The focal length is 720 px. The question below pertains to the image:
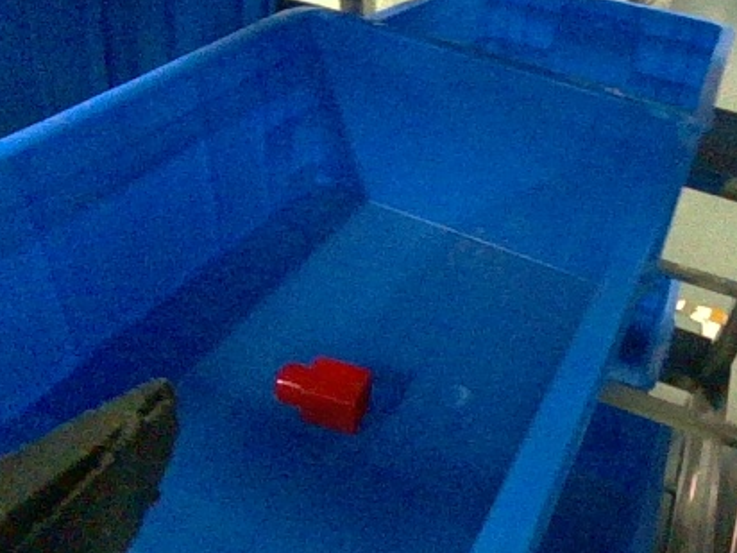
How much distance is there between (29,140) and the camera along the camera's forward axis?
1.322ft

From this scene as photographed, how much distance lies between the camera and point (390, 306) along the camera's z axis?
562 mm

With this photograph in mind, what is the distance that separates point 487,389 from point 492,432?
0.041 metres

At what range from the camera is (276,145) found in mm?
619

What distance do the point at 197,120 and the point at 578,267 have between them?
0.327 meters

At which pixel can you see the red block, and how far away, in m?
[324, 391], 0.455 m

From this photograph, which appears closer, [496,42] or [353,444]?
[353,444]

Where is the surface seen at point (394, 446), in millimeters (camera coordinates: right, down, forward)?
(17, 108, 454)

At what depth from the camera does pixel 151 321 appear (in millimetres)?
527

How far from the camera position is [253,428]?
0.461 meters

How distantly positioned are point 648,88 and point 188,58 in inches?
25.27

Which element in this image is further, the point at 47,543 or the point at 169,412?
the point at 169,412

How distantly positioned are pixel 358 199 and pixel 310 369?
10.05 inches

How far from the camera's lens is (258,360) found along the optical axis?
0.508 meters

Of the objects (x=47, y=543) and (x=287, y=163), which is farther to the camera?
(x=287, y=163)

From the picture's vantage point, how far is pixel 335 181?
68.6cm

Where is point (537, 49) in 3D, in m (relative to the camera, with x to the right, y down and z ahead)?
(0.237, -0.319, 0.994)

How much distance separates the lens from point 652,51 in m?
0.904
